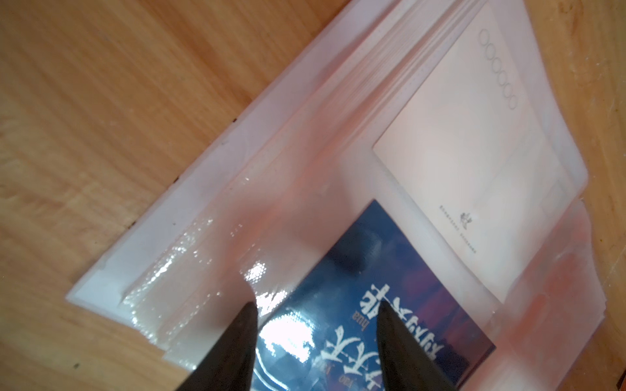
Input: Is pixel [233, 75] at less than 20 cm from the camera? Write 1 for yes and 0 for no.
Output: 1
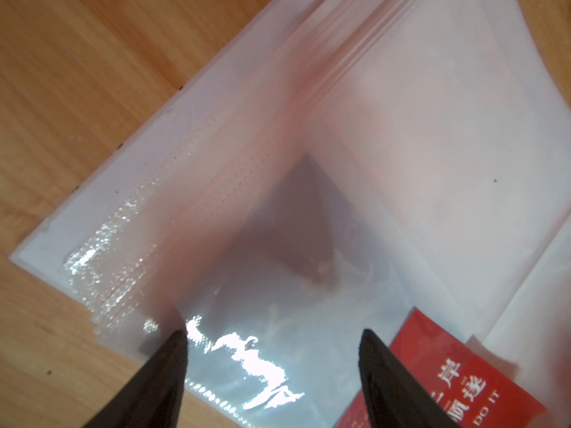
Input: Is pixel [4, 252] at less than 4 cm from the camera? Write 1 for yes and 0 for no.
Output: 0
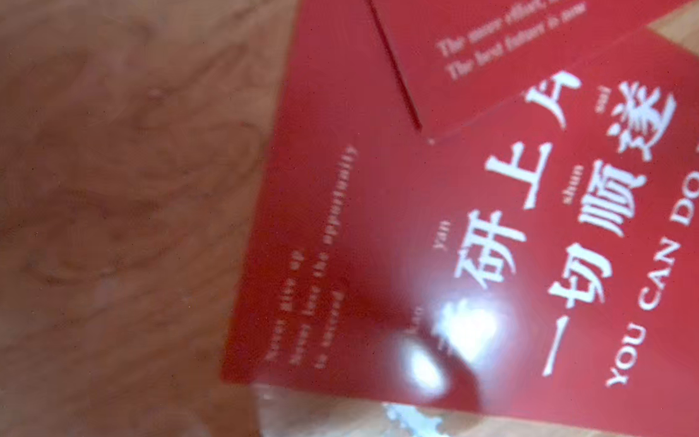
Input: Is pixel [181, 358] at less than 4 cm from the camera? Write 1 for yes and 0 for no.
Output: 0
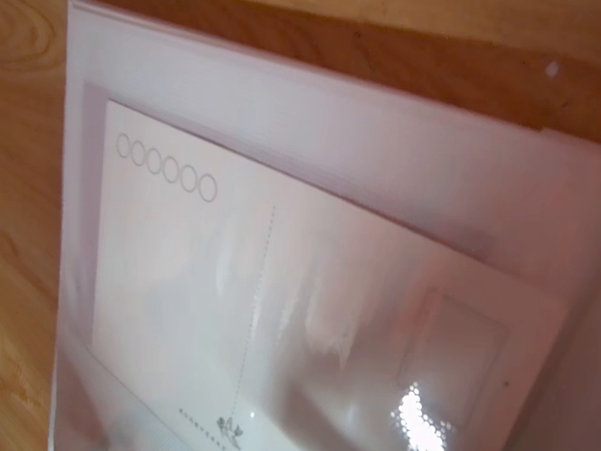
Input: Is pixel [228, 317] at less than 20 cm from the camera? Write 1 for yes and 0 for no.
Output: 1
